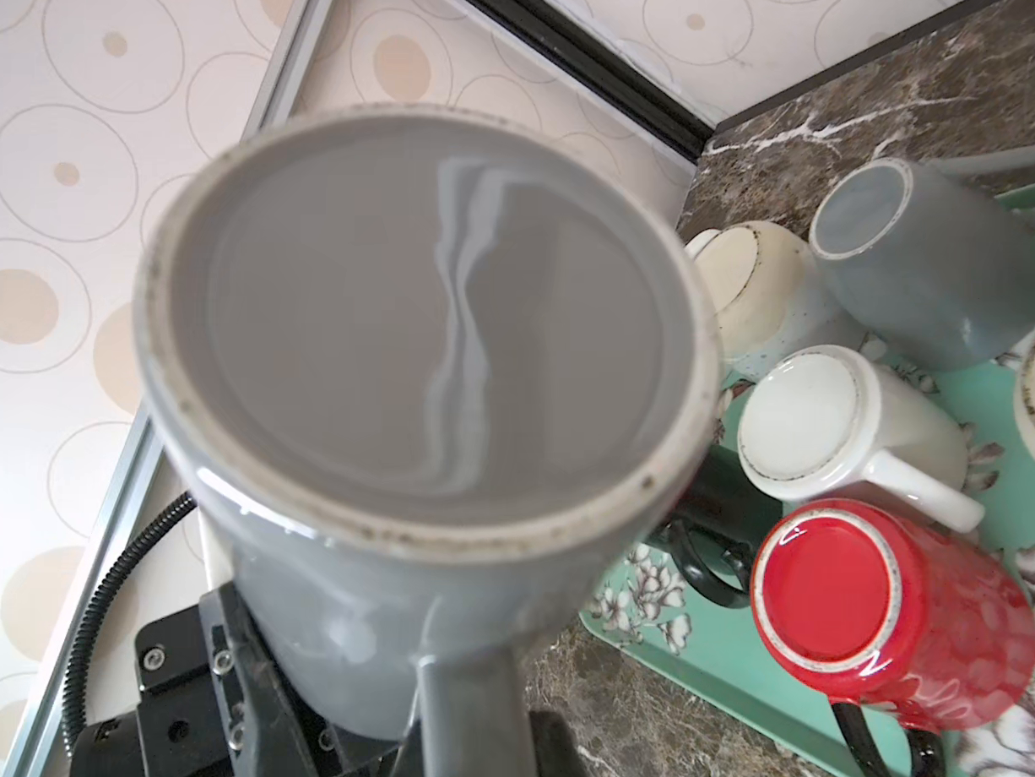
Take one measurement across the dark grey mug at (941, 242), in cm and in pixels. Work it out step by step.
Physical size: about 10.9 cm
Opposite edges: (935, 161), (952, 370)
Size in the image = sqrt((952 - 935)^2 + (370 - 161)^2) = 210 px
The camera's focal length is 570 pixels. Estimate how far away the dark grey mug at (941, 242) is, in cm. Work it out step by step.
Depth = focal length * physical size / size in the image = 570 * 10.9 / 210 = 29.6 cm
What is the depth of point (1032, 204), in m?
0.305
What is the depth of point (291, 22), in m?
0.507
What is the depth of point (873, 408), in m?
0.275
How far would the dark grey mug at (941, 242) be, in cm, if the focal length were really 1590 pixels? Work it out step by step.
Depth = focal length * physical size / size in the image = 1590 * 10.9 / 210 = 82.5 cm
